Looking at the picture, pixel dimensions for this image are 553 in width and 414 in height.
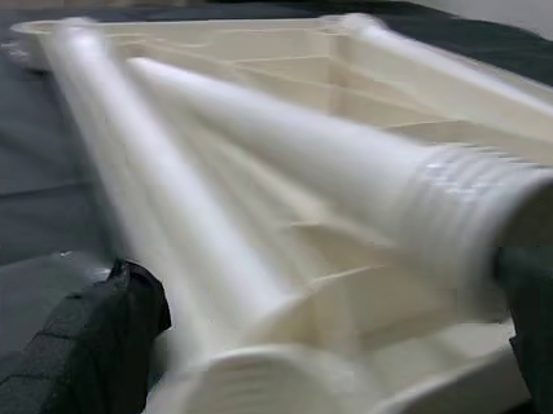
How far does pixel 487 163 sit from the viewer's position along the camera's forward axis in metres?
0.119

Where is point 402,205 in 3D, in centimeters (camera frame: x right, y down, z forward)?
(3.0, 0.0, 12.6)

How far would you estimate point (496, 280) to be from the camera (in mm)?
103

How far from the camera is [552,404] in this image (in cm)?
8.1

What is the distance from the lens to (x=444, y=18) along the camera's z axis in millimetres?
855

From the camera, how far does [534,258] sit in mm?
91

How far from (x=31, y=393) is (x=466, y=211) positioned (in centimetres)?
8.7

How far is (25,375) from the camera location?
0.219ft

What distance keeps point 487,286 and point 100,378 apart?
0.248ft

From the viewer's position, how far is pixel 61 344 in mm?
72

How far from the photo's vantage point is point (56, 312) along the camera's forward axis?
0.081 metres

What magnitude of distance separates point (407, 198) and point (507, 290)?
0.036 meters

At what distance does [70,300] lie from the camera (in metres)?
0.084

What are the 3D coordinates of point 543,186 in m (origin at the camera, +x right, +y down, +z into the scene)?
(0.057, -0.004, 0.110)

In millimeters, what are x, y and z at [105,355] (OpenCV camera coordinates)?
(-25, 22, 78)
